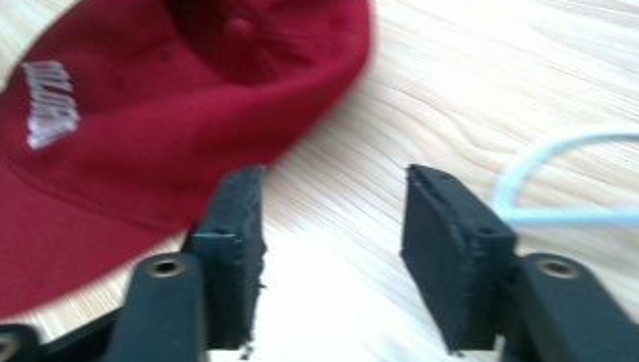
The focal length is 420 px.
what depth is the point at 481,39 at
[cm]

25.7

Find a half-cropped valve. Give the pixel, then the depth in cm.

not in the image

